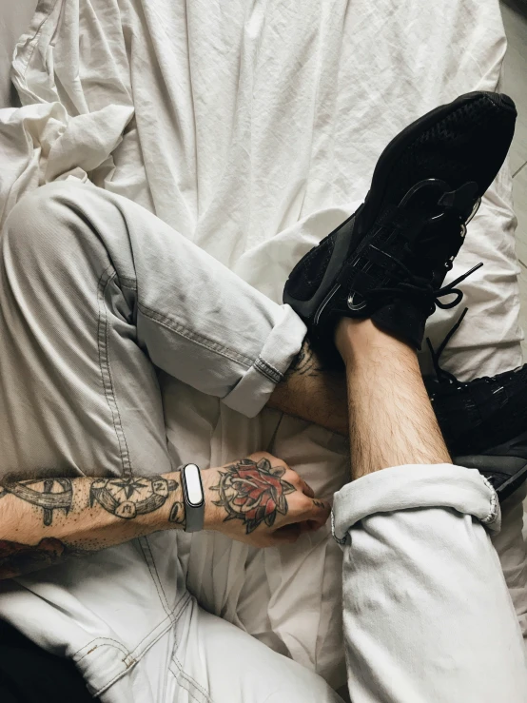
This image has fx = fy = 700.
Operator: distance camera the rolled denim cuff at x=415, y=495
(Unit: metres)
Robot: 0.593 m
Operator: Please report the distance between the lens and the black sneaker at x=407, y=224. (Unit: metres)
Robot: 0.748 m
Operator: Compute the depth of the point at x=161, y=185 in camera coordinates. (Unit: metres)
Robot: 0.821 m
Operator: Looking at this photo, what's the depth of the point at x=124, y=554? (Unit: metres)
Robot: 0.693 m
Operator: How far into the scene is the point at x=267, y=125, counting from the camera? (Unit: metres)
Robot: 0.852 m
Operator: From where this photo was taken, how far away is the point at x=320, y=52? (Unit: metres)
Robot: 0.876 m
